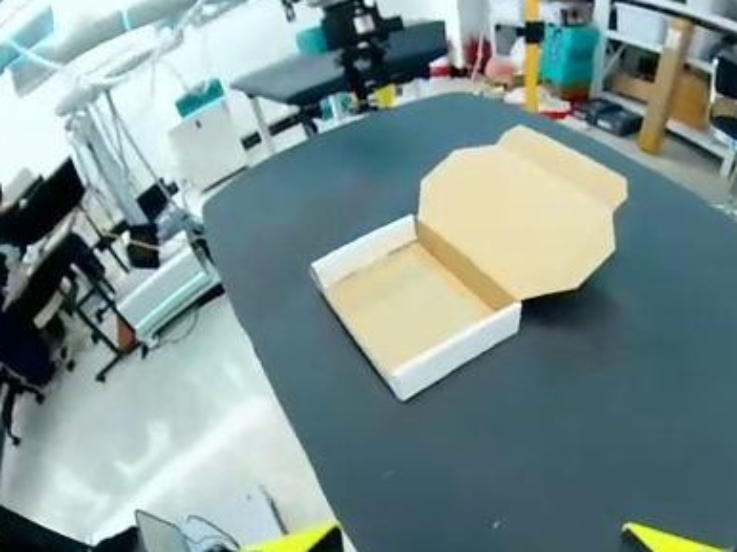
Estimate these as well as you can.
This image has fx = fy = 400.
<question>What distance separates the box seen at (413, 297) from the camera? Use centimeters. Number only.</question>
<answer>45.0</answer>
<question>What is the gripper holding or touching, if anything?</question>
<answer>The gripper doesn't appear to be holding or touching anything.</answer>
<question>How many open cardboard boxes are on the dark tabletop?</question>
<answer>There is one open cardboard box on the tabletop.</answer>
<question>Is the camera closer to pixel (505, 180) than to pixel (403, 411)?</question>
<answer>Nope</answer>
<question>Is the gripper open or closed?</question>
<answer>It is open.</answer>
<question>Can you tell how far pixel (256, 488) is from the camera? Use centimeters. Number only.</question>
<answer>102.9</answer>
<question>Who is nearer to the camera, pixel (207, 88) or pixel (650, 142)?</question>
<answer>pixel (650, 142)</answer>
